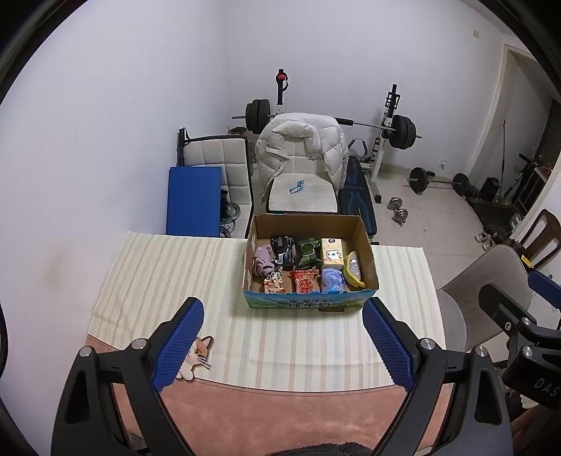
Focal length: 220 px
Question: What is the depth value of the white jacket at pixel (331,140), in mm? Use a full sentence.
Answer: The white jacket at pixel (331,140) lies at roughly 1184 mm from the camera.

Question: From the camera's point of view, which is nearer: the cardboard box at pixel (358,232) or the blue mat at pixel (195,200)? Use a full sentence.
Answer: Of the blue mat at pixel (195,200) and the cardboard box at pixel (358,232), the one nearer the lens is the cardboard box.

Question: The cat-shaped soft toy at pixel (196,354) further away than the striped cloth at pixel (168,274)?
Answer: nope

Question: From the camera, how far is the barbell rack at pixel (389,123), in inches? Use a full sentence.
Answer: From the lens, the barbell rack at pixel (389,123) is about 58 in away.

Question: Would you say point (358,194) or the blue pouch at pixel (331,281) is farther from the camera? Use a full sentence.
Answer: Of point (358,194) and the blue pouch at pixel (331,281), the one sitting further away is point (358,194).

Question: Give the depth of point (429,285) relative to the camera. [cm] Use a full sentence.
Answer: The range from the camera to point (429,285) is 57 cm.

